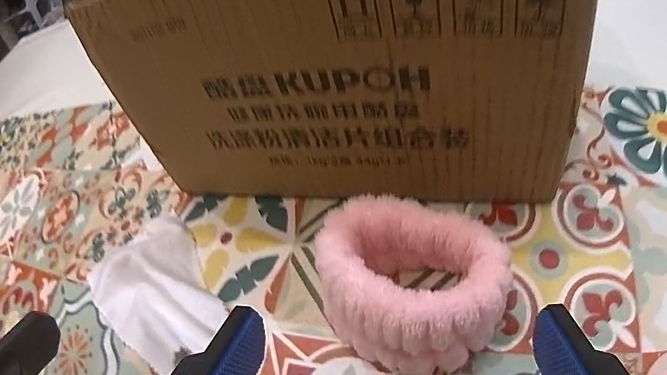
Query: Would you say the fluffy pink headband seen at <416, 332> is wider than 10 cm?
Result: No.
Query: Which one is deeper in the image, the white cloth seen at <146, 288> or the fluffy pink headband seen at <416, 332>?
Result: white cloth
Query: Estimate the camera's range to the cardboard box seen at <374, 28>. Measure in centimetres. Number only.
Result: 14.5
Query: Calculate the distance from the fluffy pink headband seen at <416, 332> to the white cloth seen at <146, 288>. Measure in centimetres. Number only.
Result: 16.8
